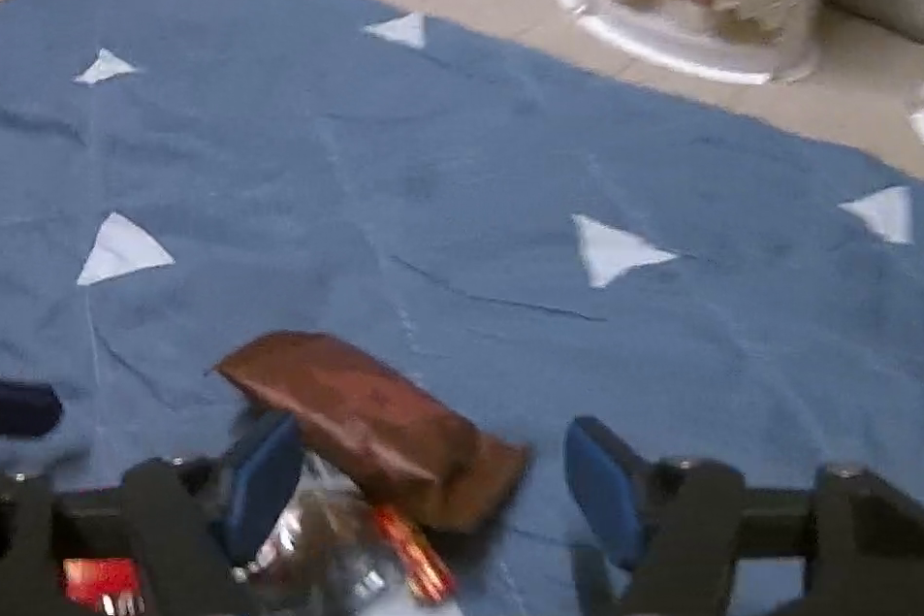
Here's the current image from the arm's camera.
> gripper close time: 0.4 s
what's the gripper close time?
The gripper close time is 0.4 s.
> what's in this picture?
A wrist-camera view of two dark gripper fingers with blue pads over a blue cloth patterned with white triangles, with a shiny brown packet and some clear and red wrapping between them.
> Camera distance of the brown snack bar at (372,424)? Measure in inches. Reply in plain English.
The brown snack bar at (372,424) sits about 7.4 in away.
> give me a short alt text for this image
A gripper's open jaws near a brown packet on a blue cloth with white triangles.
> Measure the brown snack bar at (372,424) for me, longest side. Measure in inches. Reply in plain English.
3.4 in or so.
